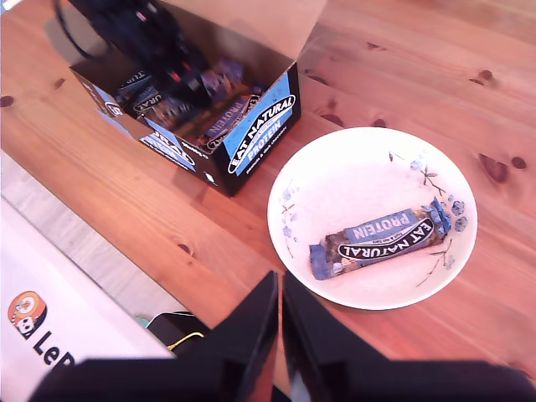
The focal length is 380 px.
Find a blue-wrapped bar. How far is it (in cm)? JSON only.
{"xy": [381, 239], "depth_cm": 35.5}
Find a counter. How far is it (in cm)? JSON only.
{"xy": [519, 93], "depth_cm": 44.7}
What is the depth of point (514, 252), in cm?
36.2
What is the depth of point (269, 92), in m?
0.38
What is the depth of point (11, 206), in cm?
45.5
